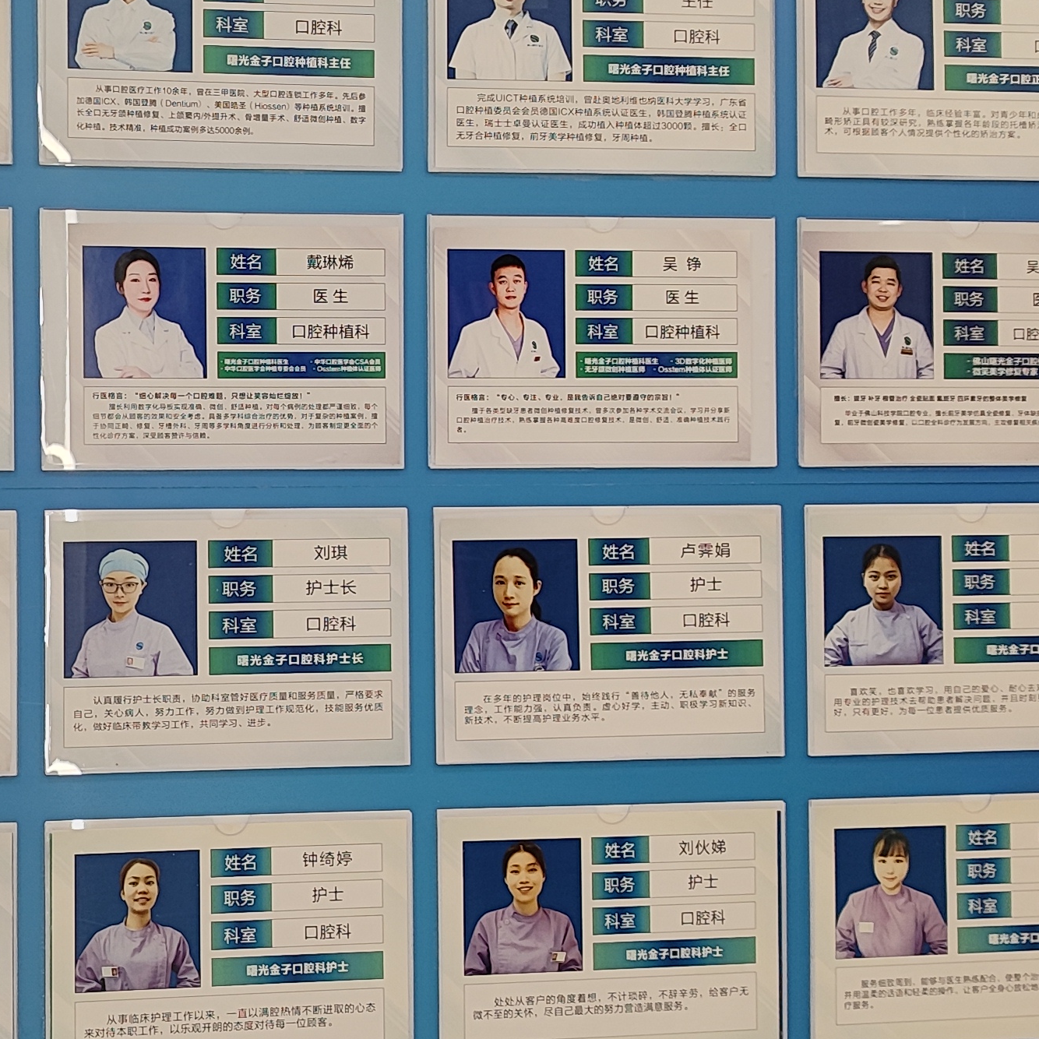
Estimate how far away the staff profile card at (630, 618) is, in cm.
183.4
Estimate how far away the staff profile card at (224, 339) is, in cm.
178.6
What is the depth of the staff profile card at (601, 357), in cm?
183.7
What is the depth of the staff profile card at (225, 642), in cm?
180.3
